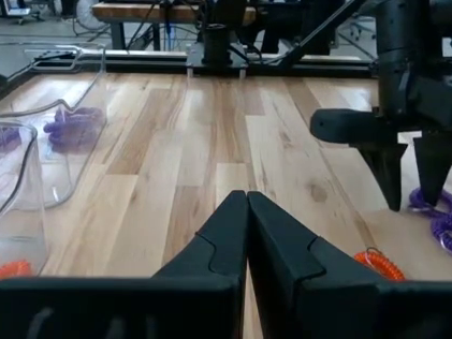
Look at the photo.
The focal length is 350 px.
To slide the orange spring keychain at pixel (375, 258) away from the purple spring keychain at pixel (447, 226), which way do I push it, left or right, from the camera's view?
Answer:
Left
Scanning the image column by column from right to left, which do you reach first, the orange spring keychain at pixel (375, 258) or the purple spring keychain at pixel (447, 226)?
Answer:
The purple spring keychain
